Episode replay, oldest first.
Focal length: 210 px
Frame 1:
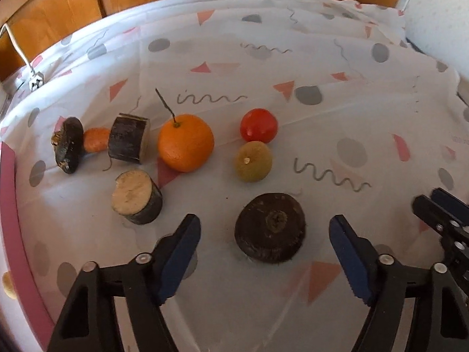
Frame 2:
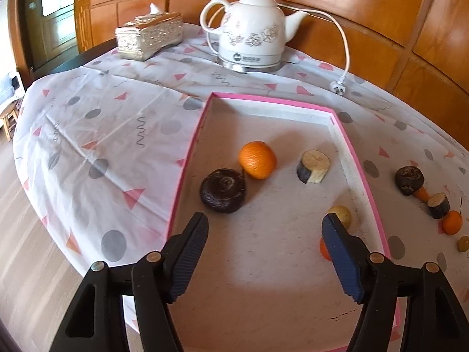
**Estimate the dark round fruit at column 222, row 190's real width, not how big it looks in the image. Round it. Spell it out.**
four centimetres

